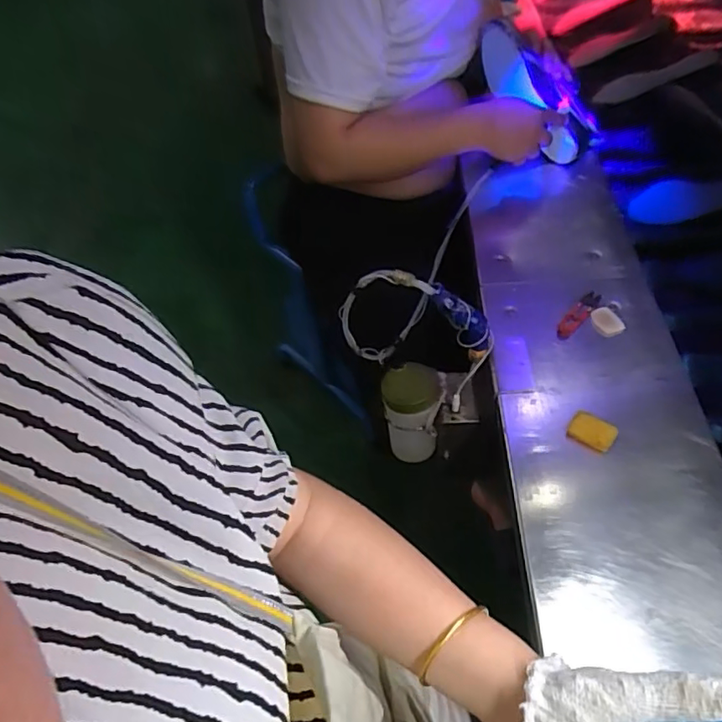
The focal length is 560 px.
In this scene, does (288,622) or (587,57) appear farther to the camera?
(587,57)

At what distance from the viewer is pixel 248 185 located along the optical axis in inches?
48.88

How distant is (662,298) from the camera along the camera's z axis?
84.6cm

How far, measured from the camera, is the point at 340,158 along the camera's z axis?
90.2 centimetres

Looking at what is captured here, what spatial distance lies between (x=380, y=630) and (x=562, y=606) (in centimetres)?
25.1

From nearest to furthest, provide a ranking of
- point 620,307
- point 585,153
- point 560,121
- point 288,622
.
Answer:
point 288,622 → point 620,307 → point 560,121 → point 585,153

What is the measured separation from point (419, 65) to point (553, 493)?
2.243ft

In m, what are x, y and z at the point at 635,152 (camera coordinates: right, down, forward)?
(0.536, -0.405, 1.093)

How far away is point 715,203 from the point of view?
914 mm

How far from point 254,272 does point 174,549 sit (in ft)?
4.243

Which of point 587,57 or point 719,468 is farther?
point 587,57

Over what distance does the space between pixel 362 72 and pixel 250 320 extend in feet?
2.822

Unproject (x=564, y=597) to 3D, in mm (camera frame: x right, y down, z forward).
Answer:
(196, 228, 510)

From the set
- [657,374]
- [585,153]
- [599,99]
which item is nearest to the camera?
[657,374]

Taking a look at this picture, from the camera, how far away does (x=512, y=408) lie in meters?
0.660

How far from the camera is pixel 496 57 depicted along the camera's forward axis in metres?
0.953

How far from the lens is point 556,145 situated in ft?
3.056

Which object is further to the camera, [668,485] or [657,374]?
[657,374]

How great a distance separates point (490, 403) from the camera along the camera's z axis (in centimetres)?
72.6

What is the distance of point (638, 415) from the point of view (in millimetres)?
646

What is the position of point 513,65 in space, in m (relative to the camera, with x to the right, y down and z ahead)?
(0.255, -0.484, 0.958)

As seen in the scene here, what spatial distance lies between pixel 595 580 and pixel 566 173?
729 millimetres

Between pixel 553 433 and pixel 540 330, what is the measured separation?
15.2 cm
